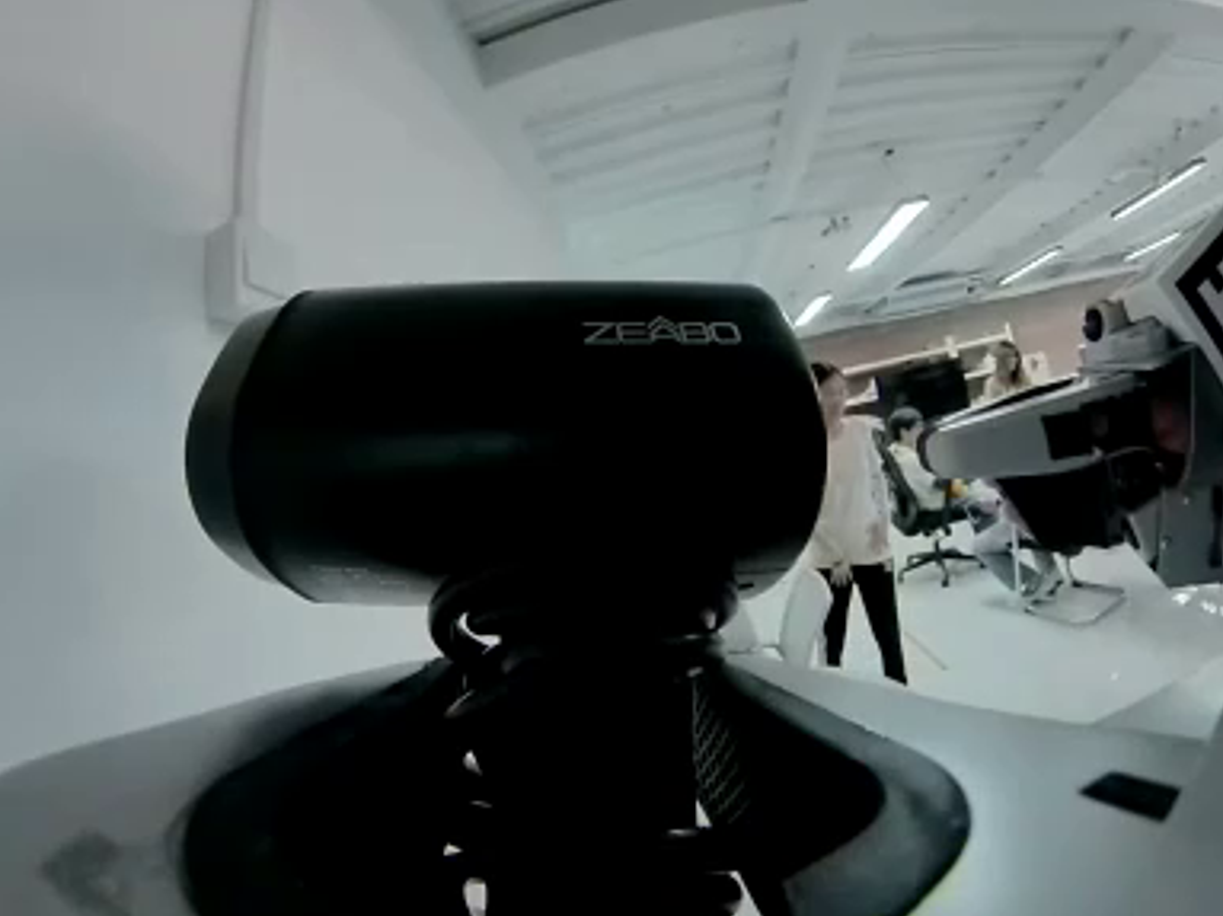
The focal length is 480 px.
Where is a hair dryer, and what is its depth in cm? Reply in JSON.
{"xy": [512, 448], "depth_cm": 9.6}
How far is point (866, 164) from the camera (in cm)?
236.8
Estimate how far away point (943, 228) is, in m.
3.295
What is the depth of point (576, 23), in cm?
126.5
